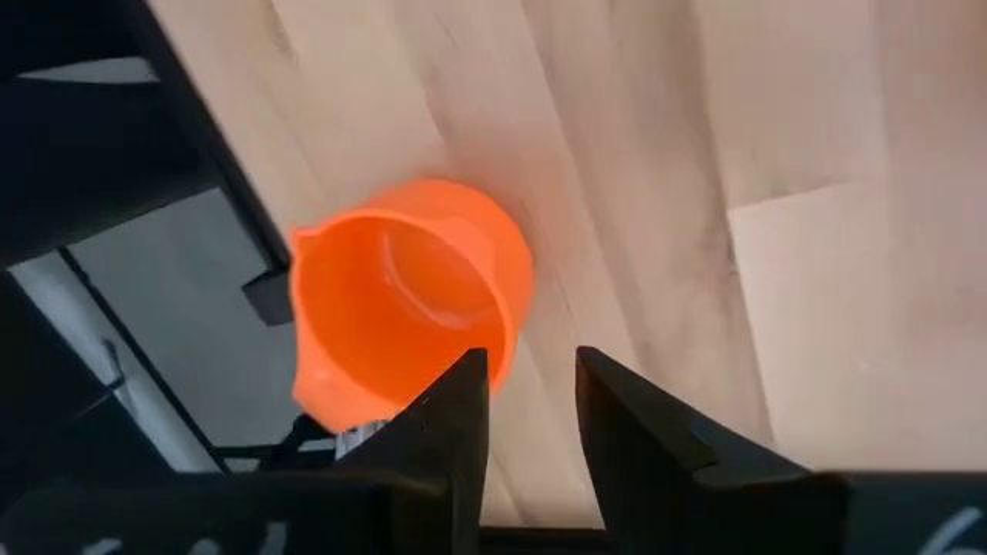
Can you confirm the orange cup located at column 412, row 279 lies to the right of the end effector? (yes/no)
no
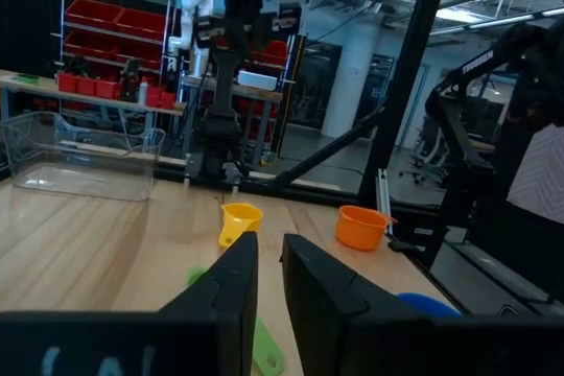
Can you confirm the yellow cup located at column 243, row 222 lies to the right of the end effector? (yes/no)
no
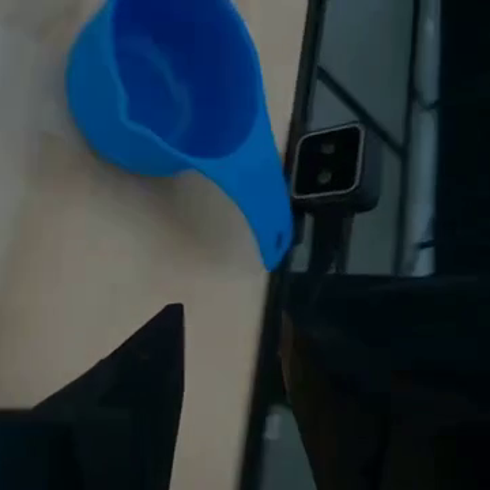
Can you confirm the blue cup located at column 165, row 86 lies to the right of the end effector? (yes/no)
no
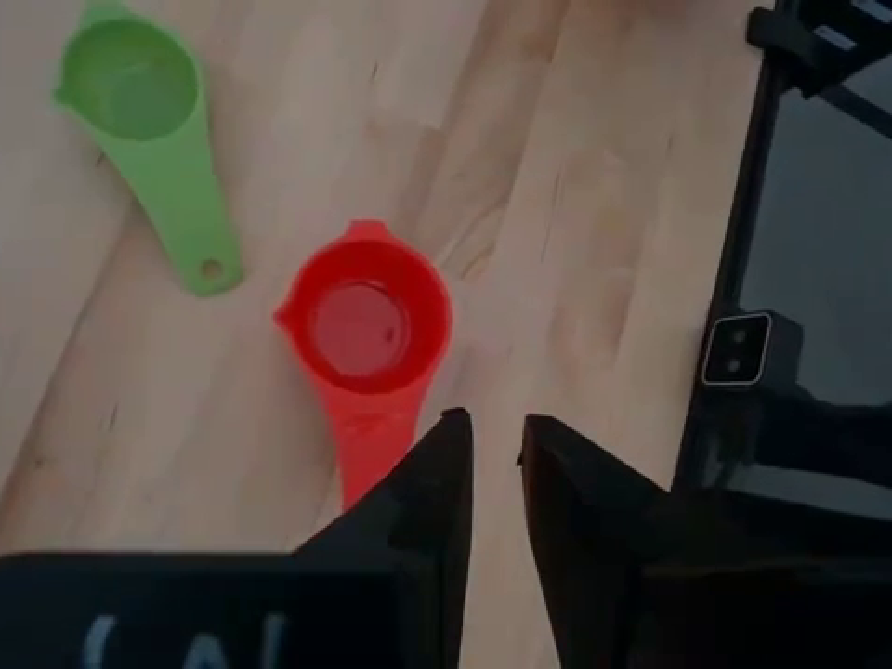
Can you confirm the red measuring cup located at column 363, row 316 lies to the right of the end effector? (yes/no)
no
